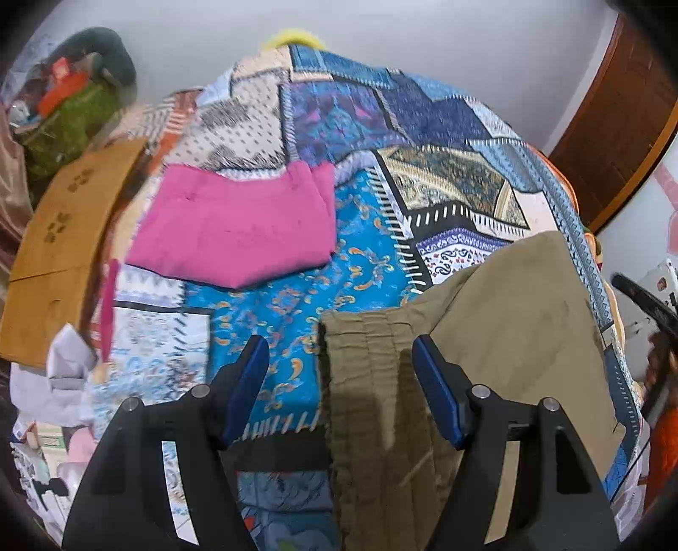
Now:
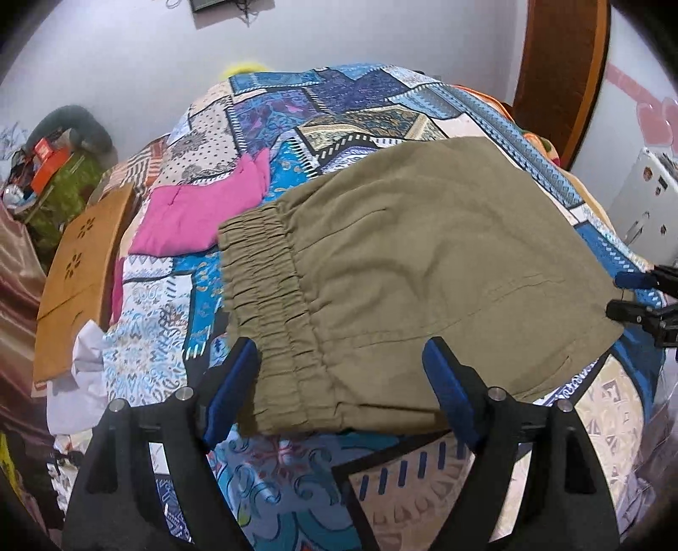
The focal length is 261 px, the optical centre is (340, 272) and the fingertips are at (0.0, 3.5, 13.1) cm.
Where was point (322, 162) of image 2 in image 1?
[417, 233]
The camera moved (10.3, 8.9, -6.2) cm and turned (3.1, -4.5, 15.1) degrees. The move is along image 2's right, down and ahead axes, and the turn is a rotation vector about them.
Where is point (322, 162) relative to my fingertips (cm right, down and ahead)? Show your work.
Match in image 1: (417, 233)
Lens distortion: small
Corrected for the turn = (417, 233) rotated by (-3.1, 4.5, -15.1) degrees = (428, 225)
Parallax in x = 428 - 322 = 106 px
Pixels from centre = 428 - 340 = 88 px
Depth = (focal length * move right - pixels from centre * move ahead) / parallax = (261 * 10.3 - 88 * (-6.2)) / 106 = (2688.3 - (-545.6)) / 106 = 3233.9 / 106 = 30.5 cm
Right of the camera ≈ -2.2 cm
Down from the camera ≈ -13.9 cm
From the fingertips = (right, down, depth) - fingertips = (-2.2, -13.9, 30.5) - (0.0, 3.5, 13.1) = (-2.2, -17.4, 17.4) cm
Is that point where the fingertips would close? no
